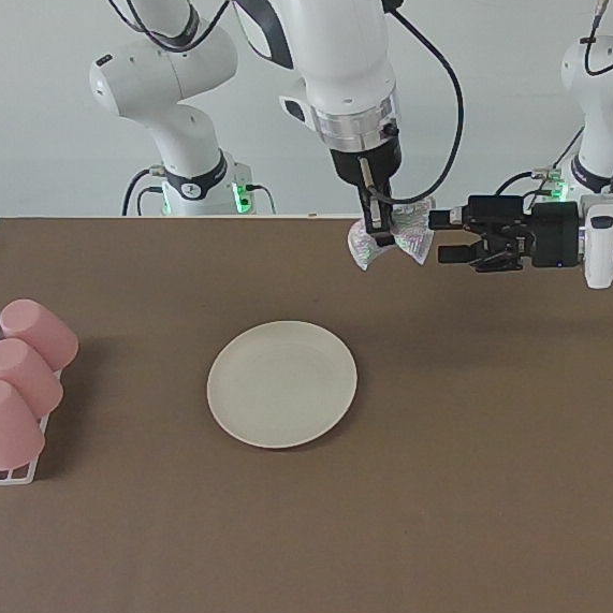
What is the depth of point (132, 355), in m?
1.05
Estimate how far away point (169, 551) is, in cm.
87.6
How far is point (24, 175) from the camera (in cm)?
190.0
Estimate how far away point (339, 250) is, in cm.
120.1
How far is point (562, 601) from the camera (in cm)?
84.8
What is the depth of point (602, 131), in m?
1.21
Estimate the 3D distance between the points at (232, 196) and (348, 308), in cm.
42.0
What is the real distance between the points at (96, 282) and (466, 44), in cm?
106.3
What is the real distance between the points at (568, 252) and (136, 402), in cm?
67.9
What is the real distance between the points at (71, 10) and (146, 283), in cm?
83.6
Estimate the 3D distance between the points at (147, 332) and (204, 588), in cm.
44.0
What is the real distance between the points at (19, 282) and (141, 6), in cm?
50.5
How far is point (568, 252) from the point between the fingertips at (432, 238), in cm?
15.9
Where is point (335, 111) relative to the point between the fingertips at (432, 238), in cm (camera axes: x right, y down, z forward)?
-9.7, -9.2, -16.5
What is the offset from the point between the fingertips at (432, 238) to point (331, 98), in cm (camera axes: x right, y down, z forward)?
-10.0, -10.1, -17.4
